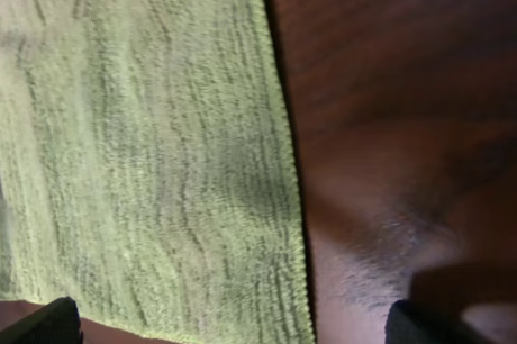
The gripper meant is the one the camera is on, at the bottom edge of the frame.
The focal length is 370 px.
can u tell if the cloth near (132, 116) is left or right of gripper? Left.
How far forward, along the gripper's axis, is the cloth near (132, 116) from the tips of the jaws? About 0.093 m.
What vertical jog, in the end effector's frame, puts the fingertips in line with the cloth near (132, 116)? 0.034 m up.
